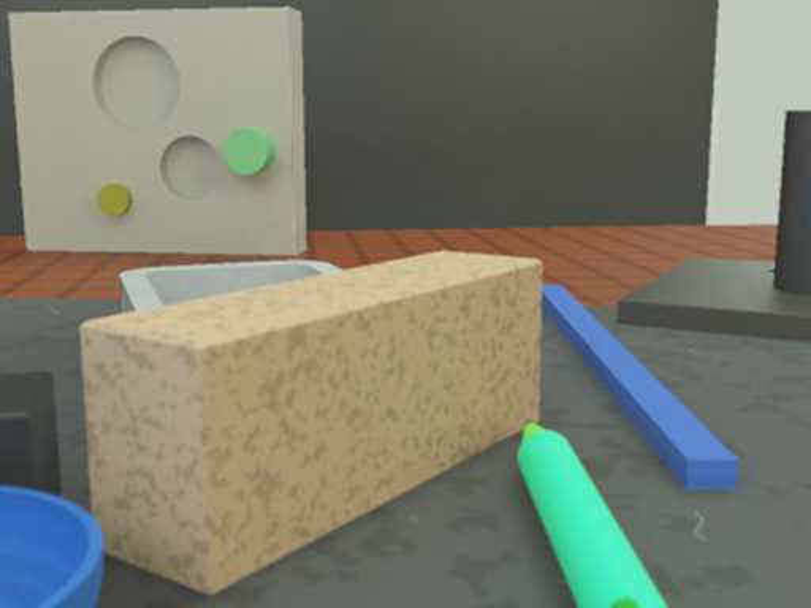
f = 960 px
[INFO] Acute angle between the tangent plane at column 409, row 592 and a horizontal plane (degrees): 0 degrees
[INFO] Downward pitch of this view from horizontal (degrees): 11 degrees
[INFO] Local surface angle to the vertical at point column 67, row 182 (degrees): 0 degrees
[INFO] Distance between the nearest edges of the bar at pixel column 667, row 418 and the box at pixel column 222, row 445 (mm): 22 mm
